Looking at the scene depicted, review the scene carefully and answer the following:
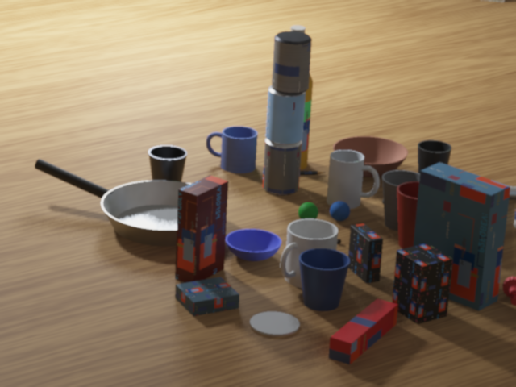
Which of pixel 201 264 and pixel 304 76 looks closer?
pixel 201 264

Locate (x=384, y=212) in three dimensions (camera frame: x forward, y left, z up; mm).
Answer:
(3693, -247, -37)

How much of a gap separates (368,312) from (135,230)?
0.522 meters

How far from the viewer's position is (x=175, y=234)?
11.574 feet

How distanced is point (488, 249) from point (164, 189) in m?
0.723

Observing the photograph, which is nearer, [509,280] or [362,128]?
[509,280]

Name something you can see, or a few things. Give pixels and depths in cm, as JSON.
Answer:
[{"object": "box", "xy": [363, 331], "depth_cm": 318.3}]

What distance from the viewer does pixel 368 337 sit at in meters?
3.199

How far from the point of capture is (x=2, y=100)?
4.228 metres

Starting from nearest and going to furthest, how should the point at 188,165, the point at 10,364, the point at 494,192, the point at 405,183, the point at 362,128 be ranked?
the point at 10,364
the point at 494,192
the point at 405,183
the point at 188,165
the point at 362,128

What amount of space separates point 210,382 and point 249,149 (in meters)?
0.910

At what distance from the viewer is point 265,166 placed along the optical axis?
380.1 centimetres

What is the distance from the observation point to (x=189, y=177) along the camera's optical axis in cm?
387.0

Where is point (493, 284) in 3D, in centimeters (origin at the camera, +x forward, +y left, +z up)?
(338.0, -42.2, -16.3)

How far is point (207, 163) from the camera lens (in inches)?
155.41

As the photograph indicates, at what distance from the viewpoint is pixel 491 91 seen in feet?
14.612

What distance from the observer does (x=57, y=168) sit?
3.704 metres

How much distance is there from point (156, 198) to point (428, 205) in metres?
0.614
